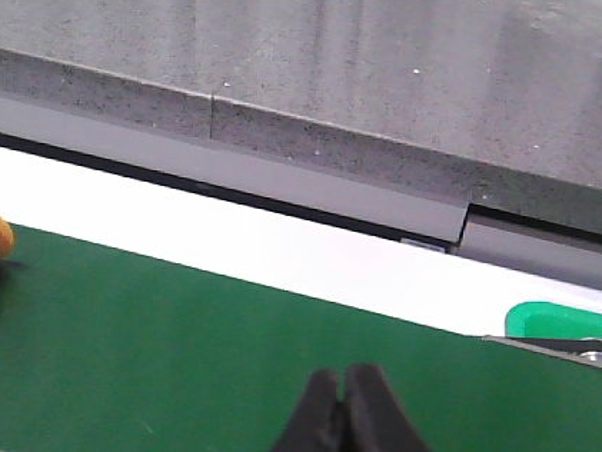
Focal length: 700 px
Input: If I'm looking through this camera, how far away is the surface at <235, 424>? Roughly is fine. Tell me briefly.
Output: Maybe 331 mm.
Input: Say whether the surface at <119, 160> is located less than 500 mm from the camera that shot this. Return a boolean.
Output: false
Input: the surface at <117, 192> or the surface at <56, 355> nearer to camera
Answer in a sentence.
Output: I'd say the surface at <56, 355>.
